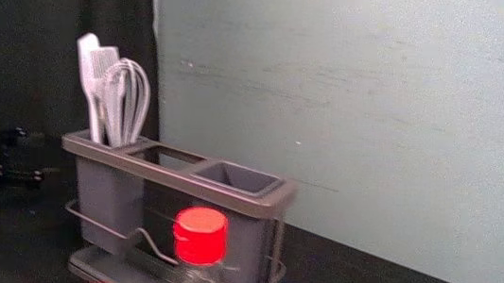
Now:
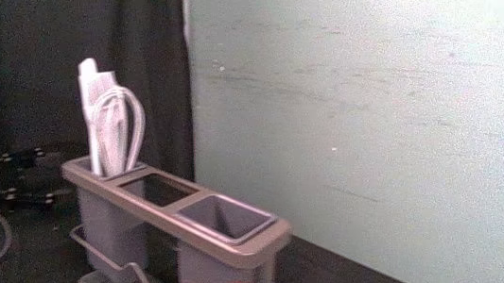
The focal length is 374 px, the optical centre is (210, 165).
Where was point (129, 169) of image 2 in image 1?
[132, 141]
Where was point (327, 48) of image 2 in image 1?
[294, 48]
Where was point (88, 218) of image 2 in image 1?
[87, 190]
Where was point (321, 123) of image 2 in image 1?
[286, 118]
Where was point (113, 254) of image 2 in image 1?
[115, 224]
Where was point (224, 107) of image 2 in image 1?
[192, 102]
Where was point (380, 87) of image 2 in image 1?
[342, 85]
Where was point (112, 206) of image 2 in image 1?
[116, 176]
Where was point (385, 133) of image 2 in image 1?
[345, 128]
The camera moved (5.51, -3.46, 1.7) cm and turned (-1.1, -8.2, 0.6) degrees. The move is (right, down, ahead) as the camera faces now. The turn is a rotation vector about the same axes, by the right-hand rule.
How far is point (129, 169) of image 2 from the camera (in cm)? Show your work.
Match in image 1: (132, 141)
Lens distortion: small
With the camera's turn undone = (132, 141) rotated by (1.1, 8.2, -0.6) degrees = (186, 135)
Shift in x = 186 - 129 = 57 px
Pixels from centre = 186 - 210 = -24 px
Depth = (focal length * move right - pixels from centre * move ahead) / shift = (374 * 5.51 - (-24) * 1.7) / 57 = (2060.74 - (-40.8)) / 57 = 2101.54 / 57 = 36.9 cm
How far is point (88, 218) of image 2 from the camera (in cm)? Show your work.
Match in image 1: (87, 190)
Lens distortion: small
With the camera's turn undone = (87, 190) rotated by (1.1, 8.2, -0.6) degrees = (144, 183)
Shift in x = 144 - 88 = 56 px
Pixels from centre = 144 - 210 = -66 px
Depth = (focal length * move right - pixels from centre * move ahead) / shift = (374 * 5.51 - (-66) * 1.7) / 56 = (2060.74 - (-112.2)) / 56 = 2172.94 / 56 = 38.8 cm
